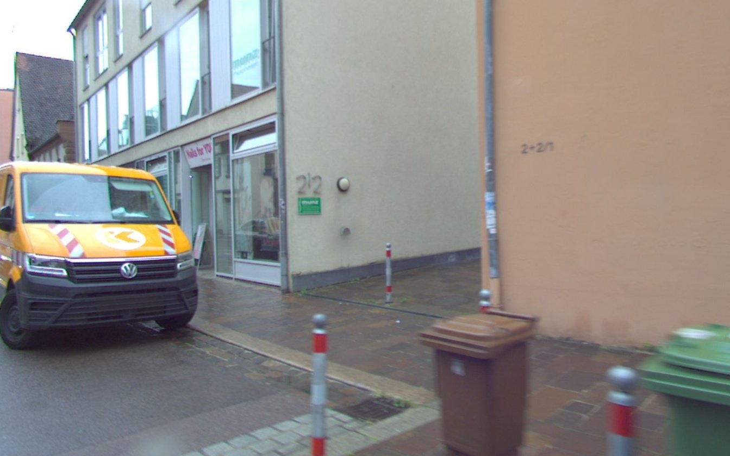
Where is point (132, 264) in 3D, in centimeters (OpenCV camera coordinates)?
(-271, 42, 658)

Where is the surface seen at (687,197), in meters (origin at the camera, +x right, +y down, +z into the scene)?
(3.15, -0.29, 5.09)

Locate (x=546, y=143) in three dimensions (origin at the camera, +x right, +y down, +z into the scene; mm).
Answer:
(2075, -936, 6061)

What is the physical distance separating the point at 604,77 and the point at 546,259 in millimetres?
2032

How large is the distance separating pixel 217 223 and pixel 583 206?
29.4ft

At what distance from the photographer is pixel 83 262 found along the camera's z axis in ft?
20.6

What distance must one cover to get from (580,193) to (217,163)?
9.11 meters

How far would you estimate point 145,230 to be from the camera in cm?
714

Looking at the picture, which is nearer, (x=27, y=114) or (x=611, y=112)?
(x=611, y=112)

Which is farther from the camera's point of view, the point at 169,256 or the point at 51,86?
the point at 51,86

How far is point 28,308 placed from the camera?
20.5 feet

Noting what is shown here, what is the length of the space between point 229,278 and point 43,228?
5600 millimetres

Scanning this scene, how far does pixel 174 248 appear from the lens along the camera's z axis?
22.7 ft

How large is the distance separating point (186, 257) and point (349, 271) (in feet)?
12.4

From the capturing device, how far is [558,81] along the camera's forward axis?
5.92m

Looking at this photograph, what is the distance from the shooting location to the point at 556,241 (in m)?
6.01

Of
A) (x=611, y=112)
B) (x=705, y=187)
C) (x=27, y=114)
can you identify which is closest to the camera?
(x=705, y=187)

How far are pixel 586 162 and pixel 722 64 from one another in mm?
1522

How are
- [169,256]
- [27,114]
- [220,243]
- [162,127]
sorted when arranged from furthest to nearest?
1. [27,114]
2. [162,127]
3. [220,243]
4. [169,256]

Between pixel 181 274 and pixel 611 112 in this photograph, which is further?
pixel 181 274

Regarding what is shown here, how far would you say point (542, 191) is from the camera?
6.11 metres

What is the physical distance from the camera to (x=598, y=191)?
224 inches

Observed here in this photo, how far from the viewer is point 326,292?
9776mm
